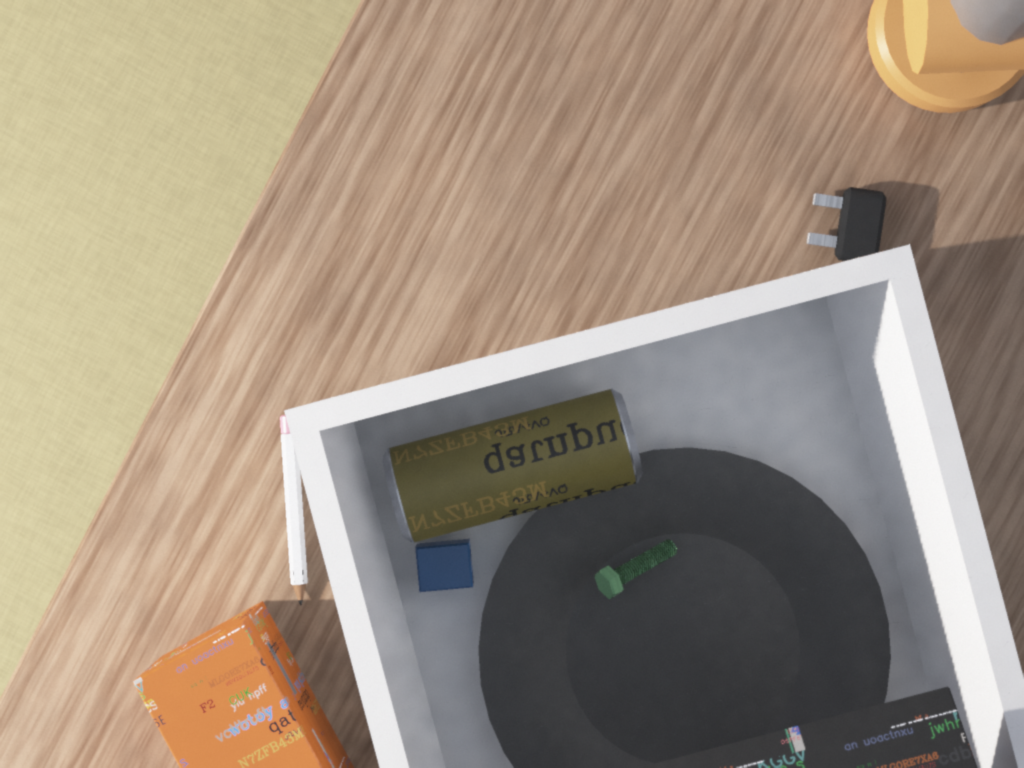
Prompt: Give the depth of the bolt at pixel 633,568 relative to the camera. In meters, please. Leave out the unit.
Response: 1.23

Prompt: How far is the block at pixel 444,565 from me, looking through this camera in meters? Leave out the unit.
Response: 1.23

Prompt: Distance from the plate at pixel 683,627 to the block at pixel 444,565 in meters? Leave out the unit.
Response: 0.14

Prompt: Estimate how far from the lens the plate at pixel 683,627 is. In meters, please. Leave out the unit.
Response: 1.26

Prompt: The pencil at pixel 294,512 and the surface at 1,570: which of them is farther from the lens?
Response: surface at 1,570

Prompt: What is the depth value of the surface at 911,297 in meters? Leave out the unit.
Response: 1.04

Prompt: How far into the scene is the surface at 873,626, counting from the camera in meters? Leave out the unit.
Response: 1.25

